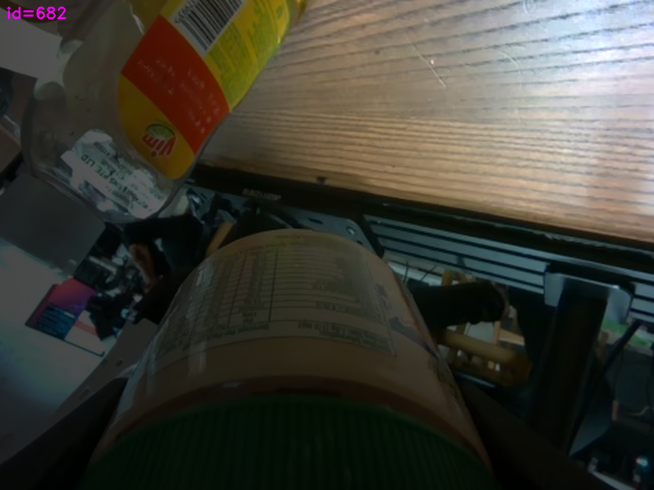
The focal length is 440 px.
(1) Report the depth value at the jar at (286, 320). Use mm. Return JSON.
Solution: {"answer_mm": 75}
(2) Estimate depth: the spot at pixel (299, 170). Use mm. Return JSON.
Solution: {"answer_mm": 364}
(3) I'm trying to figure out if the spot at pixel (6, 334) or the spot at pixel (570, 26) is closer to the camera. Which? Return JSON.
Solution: {"answer": "spot at pixel (570, 26)"}
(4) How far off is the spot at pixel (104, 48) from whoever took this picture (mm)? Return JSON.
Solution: {"answer_mm": 134}
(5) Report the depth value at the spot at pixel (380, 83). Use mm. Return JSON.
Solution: {"answer_mm": 233}
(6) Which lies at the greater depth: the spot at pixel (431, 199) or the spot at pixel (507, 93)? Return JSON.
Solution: {"answer": "spot at pixel (431, 199)"}
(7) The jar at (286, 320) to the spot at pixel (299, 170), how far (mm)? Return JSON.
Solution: {"answer_mm": 299}
